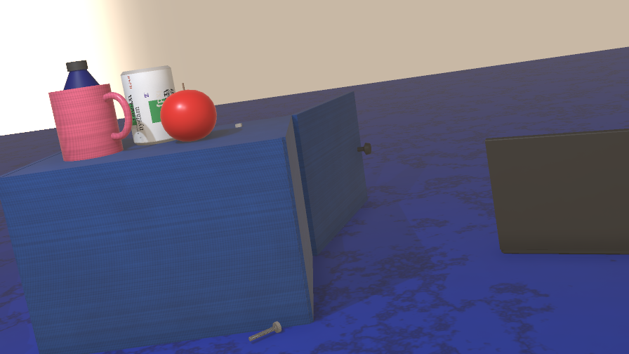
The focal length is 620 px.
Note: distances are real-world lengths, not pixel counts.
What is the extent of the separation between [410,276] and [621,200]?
1.043 feet

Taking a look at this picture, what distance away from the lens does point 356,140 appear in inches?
53.72

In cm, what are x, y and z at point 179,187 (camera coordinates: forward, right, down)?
(78.9, -17.3, 1.4)

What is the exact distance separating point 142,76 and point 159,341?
1.218 ft

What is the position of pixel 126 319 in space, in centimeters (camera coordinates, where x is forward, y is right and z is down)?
(82.5, -25.1, 19.0)

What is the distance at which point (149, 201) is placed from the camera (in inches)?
31.19

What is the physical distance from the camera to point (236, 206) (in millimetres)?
794

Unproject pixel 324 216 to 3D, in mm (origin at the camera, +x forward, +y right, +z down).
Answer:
(1137, 19, 73)

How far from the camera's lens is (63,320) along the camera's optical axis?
82.4 cm

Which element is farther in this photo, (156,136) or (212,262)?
(156,136)

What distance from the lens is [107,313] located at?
2.699 feet

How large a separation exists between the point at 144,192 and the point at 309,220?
14.20 inches

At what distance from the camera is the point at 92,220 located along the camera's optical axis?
797mm

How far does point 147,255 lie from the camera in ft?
2.647

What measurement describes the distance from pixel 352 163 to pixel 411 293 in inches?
19.37

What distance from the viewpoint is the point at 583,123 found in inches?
79.11

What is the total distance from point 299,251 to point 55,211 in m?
0.318

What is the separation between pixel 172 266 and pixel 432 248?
454 millimetres

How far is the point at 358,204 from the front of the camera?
1348 mm

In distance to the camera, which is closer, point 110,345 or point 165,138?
point 110,345

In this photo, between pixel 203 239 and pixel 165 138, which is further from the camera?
pixel 165 138
